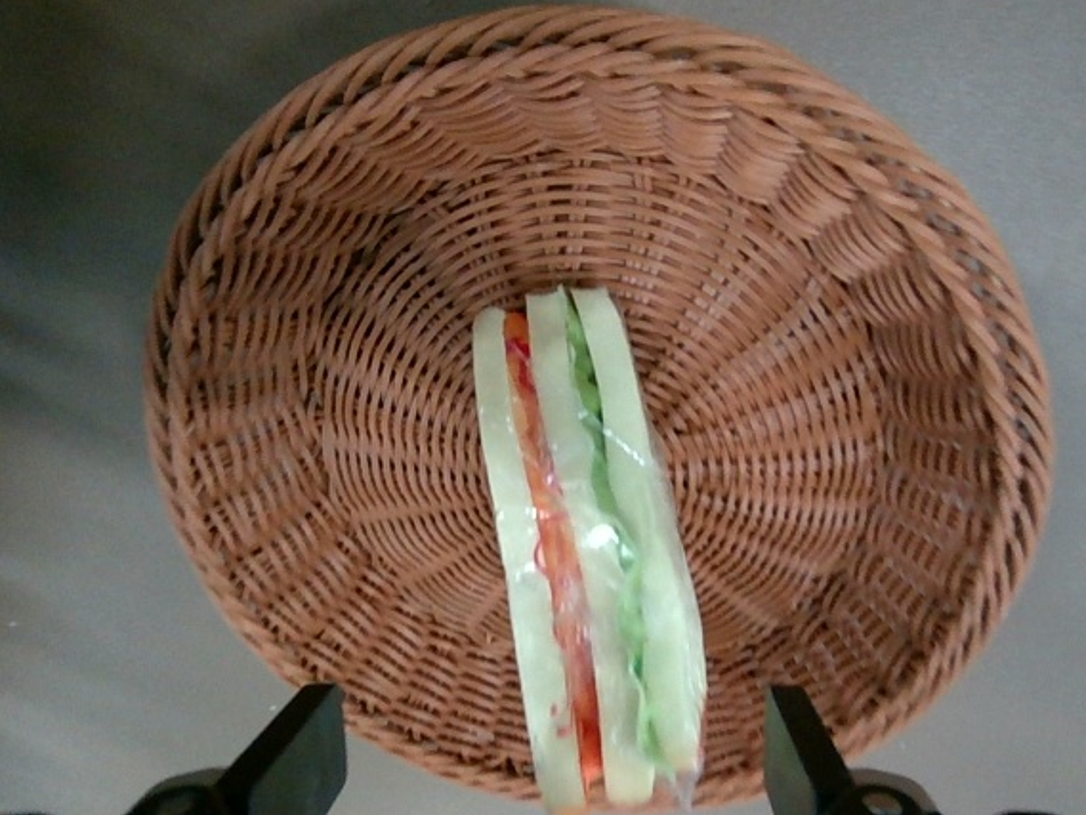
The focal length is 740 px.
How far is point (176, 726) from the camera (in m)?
0.399
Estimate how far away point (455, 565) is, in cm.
31.0
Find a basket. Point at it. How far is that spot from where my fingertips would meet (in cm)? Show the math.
Where the fingertips would meet: at (561, 697), depth ≈ 16.3 cm
Basket: at (342, 279), depth ≈ 25.9 cm
Forward = object depth - fingertip depth = 25.9 - 16.3 = 9.6 cm
Right of the fingertips ≈ -8.4 cm
Down from the fingertips ≈ -11.6 cm
Distance = √(forward² + right² + down²) = √(9.6² + (-8.4)² + (-11.6)²) = 17.2 cm
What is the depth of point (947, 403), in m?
0.229
